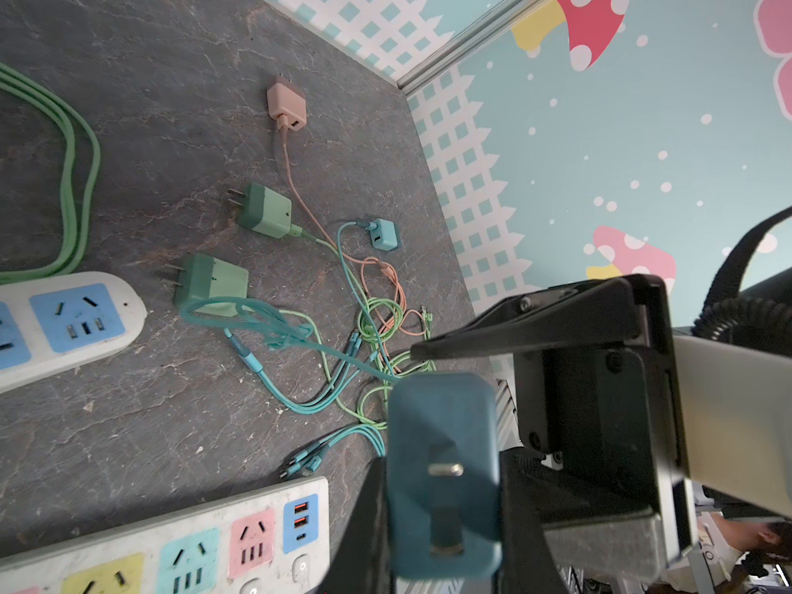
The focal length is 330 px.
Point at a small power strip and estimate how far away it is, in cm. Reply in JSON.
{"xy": [82, 316], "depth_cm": 20.6}
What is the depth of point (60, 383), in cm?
21.1
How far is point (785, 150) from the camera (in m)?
0.56
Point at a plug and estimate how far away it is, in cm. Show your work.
Position in the image: (284, 95)
Endpoints: (285, 79), (287, 127)
Size in pixels = sqrt((287 - 285)**2 + (127 - 79)**2) = 48 px
Physical size ~ 5.7 cm
Distance = focal length * physical size / size in pixels = 330 * 5.7 / 48 = 39.2 cm
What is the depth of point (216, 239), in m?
0.32
